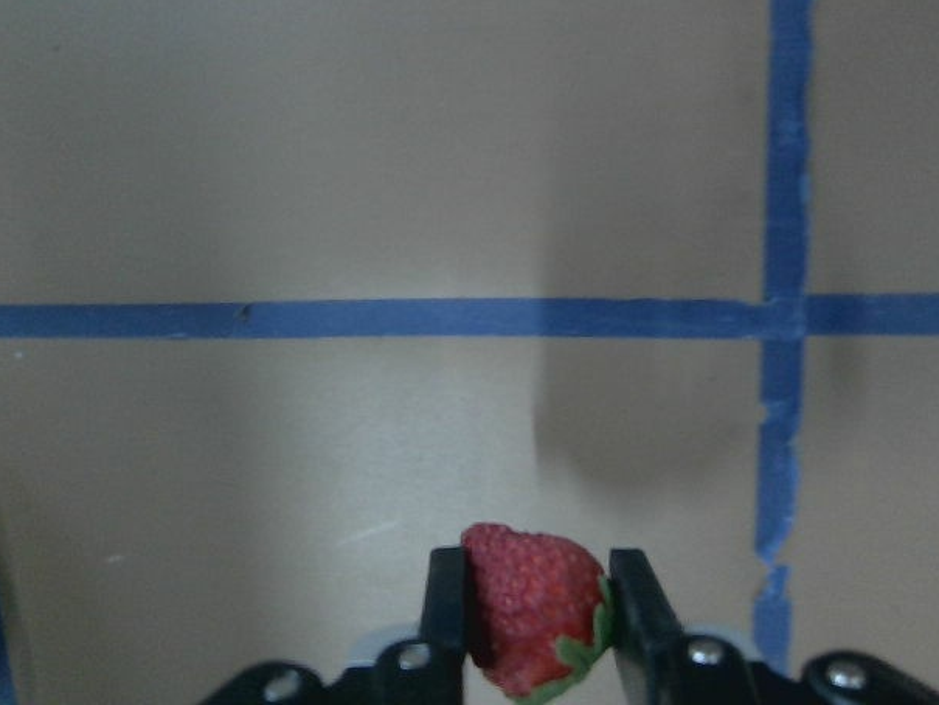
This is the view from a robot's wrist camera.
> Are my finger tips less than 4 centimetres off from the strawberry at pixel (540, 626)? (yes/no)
yes
